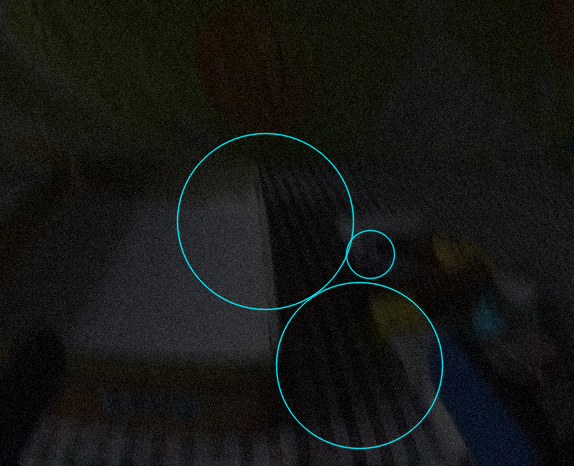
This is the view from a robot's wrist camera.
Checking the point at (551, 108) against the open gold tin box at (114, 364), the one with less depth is the open gold tin box at (114, 364).
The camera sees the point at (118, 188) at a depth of 427 millimeters.
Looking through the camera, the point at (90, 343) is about 234 millimeters away.
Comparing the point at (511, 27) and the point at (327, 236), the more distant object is the point at (511, 27).
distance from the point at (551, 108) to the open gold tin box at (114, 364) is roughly 748 millimeters
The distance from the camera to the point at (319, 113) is 541 millimeters.
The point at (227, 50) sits 474 millimeters from the camera.
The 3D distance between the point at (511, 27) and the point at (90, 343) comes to 677 millimeters.
